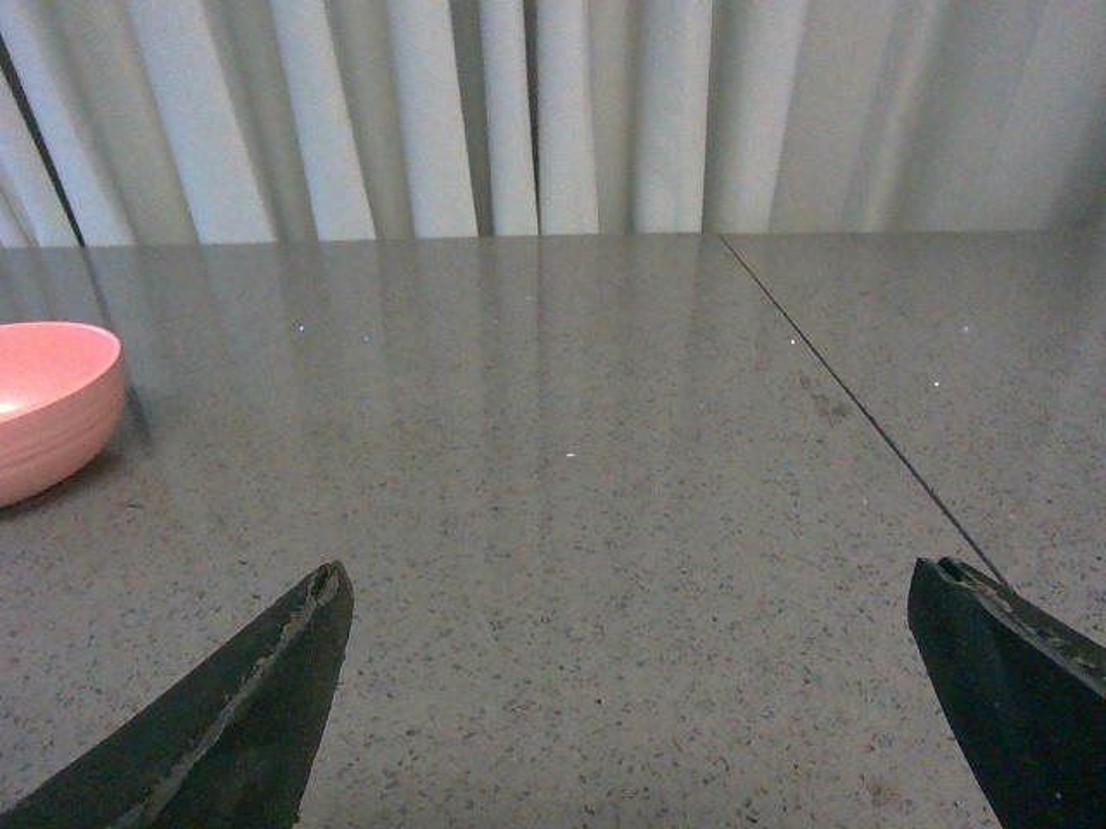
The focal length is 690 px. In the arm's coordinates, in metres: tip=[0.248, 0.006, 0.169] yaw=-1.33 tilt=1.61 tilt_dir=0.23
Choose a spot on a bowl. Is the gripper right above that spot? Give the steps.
Bowl: pixel (59, 367)
Going straight down, the gripper lands: below the image
Offset right in the image ≈ -0.282 m
Offset up in the image ≈ 0.268 m
Image right, in the arm's axes = (cos(yaw), sin(yaw)) = (cos(-1.33), sin(-1.33)) = (0.238, -0.971)
Image up, in the arm's axes = (-sin(yaw), cos(yaw)) = (0.971, 0.238)
Move = offset right × image right + offset up × image up = -0.282 × (0.238, -0.971) + 0.268 × (0.971, 0.238) = (0.193, 0.338) m
New position = tip + move = (0.248, 0.006) + (0.193, 0.338) = (0.441, 0.344) m
Distance to move = √(0.193² + 0.338²) = 0.389 m
Lined up (within 0.02 m)? 0.389 ≥ 0.02, so no
